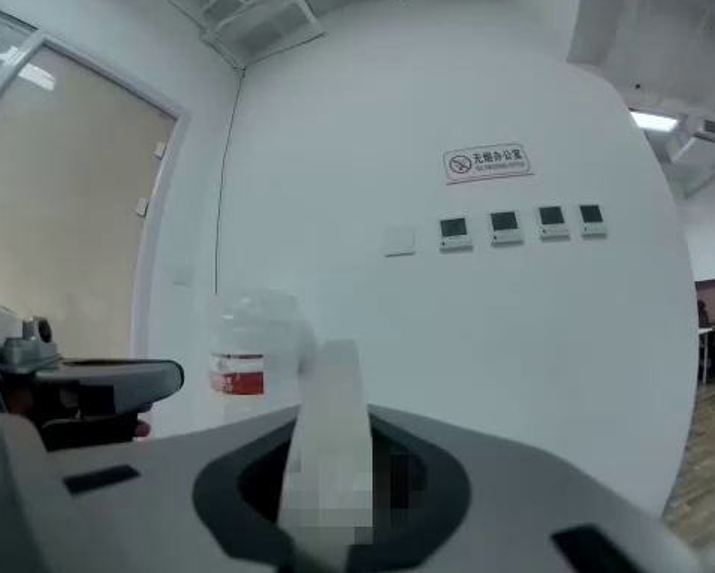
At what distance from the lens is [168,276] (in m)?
0.835

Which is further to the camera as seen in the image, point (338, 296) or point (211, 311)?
point (338, 296)

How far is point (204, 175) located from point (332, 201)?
876 mm

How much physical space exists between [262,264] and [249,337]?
398 millimetres

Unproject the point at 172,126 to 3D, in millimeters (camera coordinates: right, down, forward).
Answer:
(-1017, -926, 872)

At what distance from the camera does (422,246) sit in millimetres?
610

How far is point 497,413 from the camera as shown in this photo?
18.77 inches

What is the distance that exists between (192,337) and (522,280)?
4.235 ft

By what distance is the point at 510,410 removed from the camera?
0.466 meters

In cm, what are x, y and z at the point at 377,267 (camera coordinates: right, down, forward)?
(5.9, -5.6, 64.8)

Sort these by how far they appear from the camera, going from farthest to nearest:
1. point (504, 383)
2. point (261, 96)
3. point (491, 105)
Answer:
point (261, 96), point (491, 105), point (504, 383)

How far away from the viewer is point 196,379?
854mm

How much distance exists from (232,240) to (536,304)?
110.4 centimetres

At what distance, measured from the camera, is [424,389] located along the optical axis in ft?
1.810

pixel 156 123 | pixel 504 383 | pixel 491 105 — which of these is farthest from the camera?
pixel 156 123

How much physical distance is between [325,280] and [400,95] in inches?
29.85

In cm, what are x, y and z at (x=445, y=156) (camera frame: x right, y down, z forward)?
(27.1, -39.4, 61.9)

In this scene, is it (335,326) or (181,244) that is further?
(181,244)

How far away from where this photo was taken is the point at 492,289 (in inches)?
20.94

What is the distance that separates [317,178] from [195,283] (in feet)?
2.575

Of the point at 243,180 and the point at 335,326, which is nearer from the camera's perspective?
the point at 335,326

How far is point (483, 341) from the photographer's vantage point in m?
0.522

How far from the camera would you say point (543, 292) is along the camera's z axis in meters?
0.484
